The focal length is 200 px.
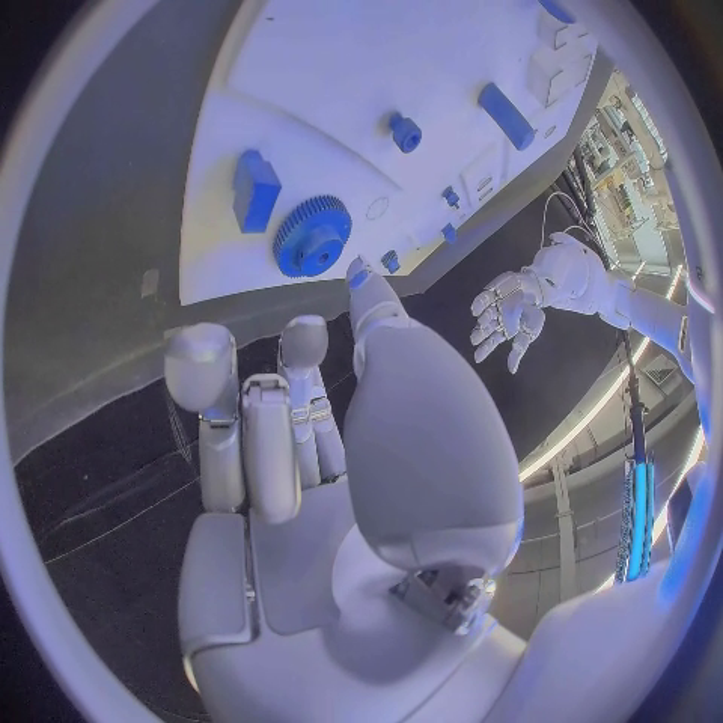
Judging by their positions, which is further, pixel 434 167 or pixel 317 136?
pixel 434 167

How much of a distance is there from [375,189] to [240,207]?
109 millimetres

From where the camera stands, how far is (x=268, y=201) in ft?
0.230

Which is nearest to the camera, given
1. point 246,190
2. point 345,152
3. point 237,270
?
point 246,190

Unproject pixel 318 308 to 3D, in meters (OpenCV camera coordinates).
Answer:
(-0.052, -0.062, 0.292)

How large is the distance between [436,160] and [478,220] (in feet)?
1.014

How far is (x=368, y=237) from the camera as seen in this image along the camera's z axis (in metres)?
0.198

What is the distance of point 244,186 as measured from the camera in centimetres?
6.6

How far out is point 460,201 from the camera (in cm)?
22.7

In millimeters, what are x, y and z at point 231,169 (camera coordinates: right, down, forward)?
(-56, -70, 67)

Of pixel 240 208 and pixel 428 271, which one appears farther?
pixel 428 271

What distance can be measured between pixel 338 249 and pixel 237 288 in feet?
0.275

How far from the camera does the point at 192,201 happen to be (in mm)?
66

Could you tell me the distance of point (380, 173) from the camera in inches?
4.86

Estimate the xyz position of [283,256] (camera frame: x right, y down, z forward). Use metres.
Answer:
(-0.047, -0.056, 0.125)

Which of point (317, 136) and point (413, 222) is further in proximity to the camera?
point (413, 222)

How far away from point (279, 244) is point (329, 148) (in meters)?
0.057

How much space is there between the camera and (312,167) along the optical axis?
93 mm

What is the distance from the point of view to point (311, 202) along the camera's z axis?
11.1 cm

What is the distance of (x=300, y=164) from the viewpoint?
0.286 feet

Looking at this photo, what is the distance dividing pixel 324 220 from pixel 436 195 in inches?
6.01

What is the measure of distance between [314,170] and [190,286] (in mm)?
100

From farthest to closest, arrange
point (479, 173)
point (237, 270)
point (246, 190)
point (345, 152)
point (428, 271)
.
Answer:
point (428, 271) → point (479, 173) → point (237, 270) → point (345, 152) → point (246, 190)
